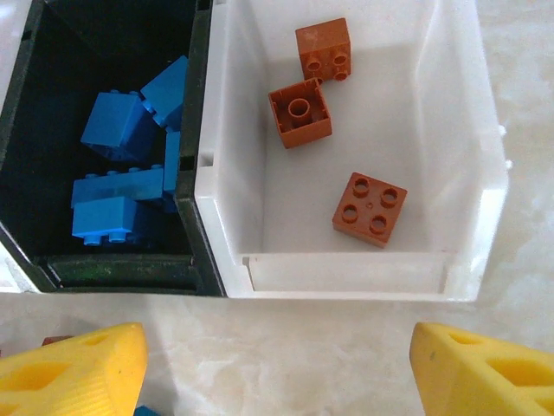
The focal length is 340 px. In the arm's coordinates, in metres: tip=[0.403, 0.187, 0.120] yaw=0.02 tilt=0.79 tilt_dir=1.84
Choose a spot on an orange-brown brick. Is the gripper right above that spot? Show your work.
Orange-brown brick: pixel (370, 205)
Spot straight below the gripper: (324, 330)
Gap right in the image ≈ 0.030 m
Gap up in the image ≈ 0.064 m
Image right, in the arm's axes = (cos(yaw), sin(yaw)) = (cos(0.02), sin(0.02)) = (1.000, 0.020)
Image up, in the arm's axes = (-sin(yaw), cos(yaw)) = (-0.020, 1.000)
Move = gap right * image right + gap up * image up = 0.030 * (1.000, 0.020) + 0.064 * (-0.020, 1.000) = (0.029, 0.065) m
Goal = tip + move = (0.403, 0.187) + (0.029, 0.065) = (0.432, 0.252) m
Distance to move = sqrt(0.029^2 + 0.065^2) = 0.071 m
Lined up (within 0.02 m)? 0.071 >= 0.02, so no
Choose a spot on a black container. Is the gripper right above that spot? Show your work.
Black container: pixel (83, 48)
Spot straight below the gripper: (324, 330)
Gap right in the image ≈ -0.148 m
Gap up in the image ≈ 0.181 m
Image right, in the arm's axes = (cos(yaw), sin(yaw)) = (cos(0.02), sin(0.02)) = (1.000, 0.020)
Image up, in the arm's axes = (-sin(yaw), cos(yaw)) = (-0.020, 1.000)
Move = gap right * image right + gap up * image up = -0.148 * (1.000, 0.020) + 0.181 * (-0.020, 1.000) = (-0.152, 0.178) m
Goal = tip + move = (0.403, 0.187) + (-0.152, 0.178) = (0.251, 0.365) m
Distance to move = sqrt((-0.152)^2 + 0.178^2) = 0.234 m
Lined up (within 0.02 m)? 0.234 >= 0.02, so no
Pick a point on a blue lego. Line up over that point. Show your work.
Blue lego: pixel (119, 132)
Spot straight below the gripper: (324, 330)
Gap right in the image ≈ -0.121 m
Gap up in the image ≈ 0.120 m
Image right, in the arm's axes = (cos(yaw), sin(yaw)) = (cos(0.02), sin(0.02)) = (1.000, 0.020)
Image up, in the arm's axes = (-sin(yaw), cos(yaw)) = (-0.020, 1.000)
Move = gap right * image right + gap up * image up = -0.121 * (1.000, 0.020) + 0.120 * (-0.020, 1.000) = (-0.123, 0.118) m
Goal = tip + move = (0.403, 0.187) + (-0.123, 0.118) = (0.280, 0.305) m
Distance to move = sqrt((-0.123)^2 + 0.118^2) = 0.170 m
Lined up before moving (within 0.02 m)? 0.170 >= 0.02, so no
